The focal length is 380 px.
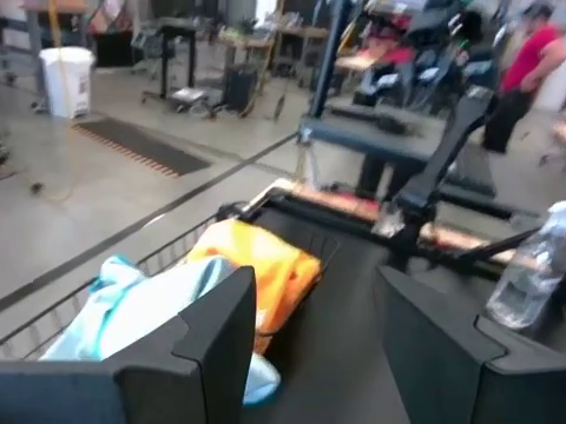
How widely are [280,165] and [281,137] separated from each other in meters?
0.96

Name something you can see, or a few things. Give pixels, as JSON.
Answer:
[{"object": "person", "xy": [517, 74]}]

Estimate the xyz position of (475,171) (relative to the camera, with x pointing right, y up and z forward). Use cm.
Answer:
(65.0, 13.7, 128.5)

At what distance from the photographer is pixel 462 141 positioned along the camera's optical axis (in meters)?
0.87

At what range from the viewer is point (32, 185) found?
8.675ft

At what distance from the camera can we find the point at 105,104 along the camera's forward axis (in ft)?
14.82

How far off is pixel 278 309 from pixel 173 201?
2.40 metres

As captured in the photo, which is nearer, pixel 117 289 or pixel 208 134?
pixel 117 289

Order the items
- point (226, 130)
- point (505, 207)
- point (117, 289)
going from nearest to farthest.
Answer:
point (117, 289) → point (505, 207) → point (226, 130)

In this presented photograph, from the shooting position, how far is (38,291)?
1.79 metres

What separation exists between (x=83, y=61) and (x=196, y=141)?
1346mm

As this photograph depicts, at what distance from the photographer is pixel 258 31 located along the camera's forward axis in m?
5.84

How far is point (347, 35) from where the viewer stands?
126.0cm

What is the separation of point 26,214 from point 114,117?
2194mm

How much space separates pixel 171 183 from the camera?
3055 mm

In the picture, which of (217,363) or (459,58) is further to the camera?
(459,58)

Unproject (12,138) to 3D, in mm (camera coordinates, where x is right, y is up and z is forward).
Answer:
(-2311, 630, 3230)

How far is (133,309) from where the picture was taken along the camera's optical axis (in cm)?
41.6
